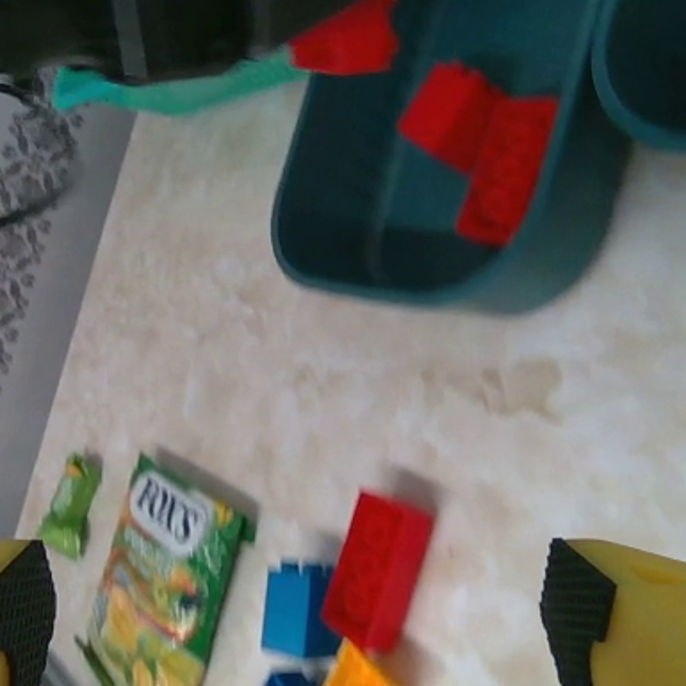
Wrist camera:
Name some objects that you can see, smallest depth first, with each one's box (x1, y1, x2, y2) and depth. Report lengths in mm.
blue toy block: [262, 561, 340, 659]; 328 mm
green snack packet: [37, 454, 102, 559]; 569 mm

